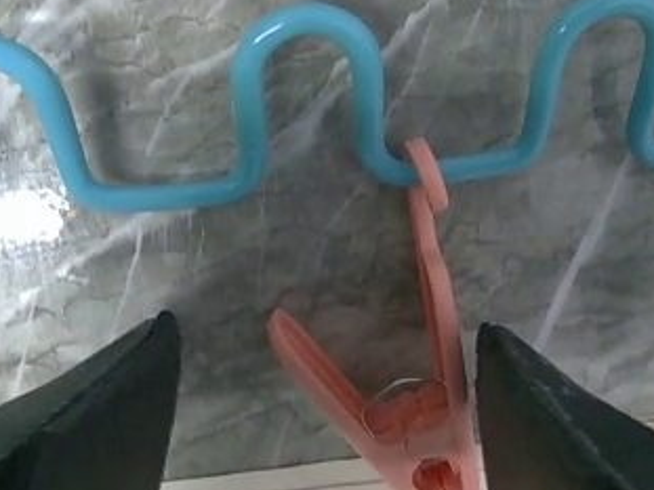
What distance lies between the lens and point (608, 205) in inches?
6.04

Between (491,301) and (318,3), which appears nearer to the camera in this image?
(318,3)

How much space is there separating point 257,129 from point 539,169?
5.3 centimetres

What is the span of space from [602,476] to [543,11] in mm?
85

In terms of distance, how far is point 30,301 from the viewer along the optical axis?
14.9 cm

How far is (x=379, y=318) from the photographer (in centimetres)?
15.8

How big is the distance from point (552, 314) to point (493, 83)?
0.161 feet

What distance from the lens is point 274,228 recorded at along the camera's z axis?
14.8cm

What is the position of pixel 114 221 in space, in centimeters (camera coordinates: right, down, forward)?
(-3.7, -0.4, 14.5)

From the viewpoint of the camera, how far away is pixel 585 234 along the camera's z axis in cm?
15.5

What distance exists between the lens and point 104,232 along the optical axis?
14.5 centimetres

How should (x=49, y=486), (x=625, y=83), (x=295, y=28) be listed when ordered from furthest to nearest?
(x=625, y=83), (x=295, y=28), (x=49, y=486)

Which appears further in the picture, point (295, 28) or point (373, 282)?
point (373, 282)

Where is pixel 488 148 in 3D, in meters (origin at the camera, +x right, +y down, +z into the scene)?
(0.029, -0.017, 0.146)

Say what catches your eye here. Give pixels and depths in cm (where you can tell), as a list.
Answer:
- hanger [364,78]
- clip [415,427]: 15.3 cm

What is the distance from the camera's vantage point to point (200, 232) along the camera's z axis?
0.15 m

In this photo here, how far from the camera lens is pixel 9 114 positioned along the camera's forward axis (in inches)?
5.34

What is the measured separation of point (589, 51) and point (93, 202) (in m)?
0.09
